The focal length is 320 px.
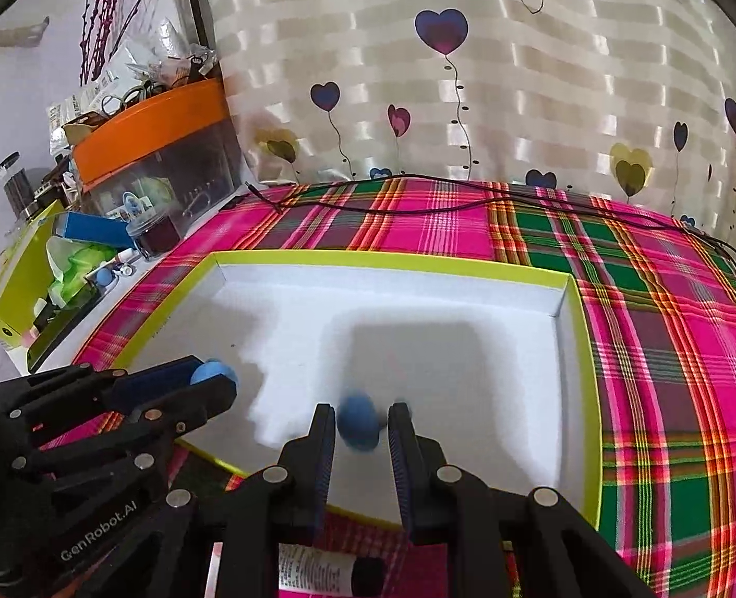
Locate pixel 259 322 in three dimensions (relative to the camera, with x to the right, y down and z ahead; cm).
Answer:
(-7.9, 1.7, 22.5)

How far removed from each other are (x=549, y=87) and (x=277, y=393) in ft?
1.427

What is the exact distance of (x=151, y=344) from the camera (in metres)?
0.202

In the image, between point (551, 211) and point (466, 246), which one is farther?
point (551, 211)

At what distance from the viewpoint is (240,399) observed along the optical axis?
0.576 ft

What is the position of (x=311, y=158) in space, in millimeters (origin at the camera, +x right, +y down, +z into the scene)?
(-85, -217, 455)

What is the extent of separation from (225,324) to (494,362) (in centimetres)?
19.3

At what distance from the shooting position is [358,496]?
12.5cm

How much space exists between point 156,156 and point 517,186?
49.4 centimetres

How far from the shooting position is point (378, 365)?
18.2 cm

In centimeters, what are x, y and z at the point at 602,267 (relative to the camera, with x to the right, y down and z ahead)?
(20.5, -3.2, 22.6)

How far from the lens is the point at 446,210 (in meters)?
0.319

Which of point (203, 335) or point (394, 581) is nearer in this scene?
point (394, 581)

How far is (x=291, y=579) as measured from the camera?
0.286 ft

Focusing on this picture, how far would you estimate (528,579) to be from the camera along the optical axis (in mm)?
41

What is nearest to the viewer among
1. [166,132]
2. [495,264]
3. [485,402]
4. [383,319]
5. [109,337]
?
[485,402]

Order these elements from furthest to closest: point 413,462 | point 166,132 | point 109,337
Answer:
point 166,132 → point 109,337 → point 413,462

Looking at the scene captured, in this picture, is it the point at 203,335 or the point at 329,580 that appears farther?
the point at 203,335

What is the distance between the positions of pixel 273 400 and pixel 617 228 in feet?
1.235

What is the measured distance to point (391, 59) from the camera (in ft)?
1.100

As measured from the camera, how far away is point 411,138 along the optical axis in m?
0.409

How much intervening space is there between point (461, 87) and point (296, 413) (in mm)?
401

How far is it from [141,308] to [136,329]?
35 millimetres
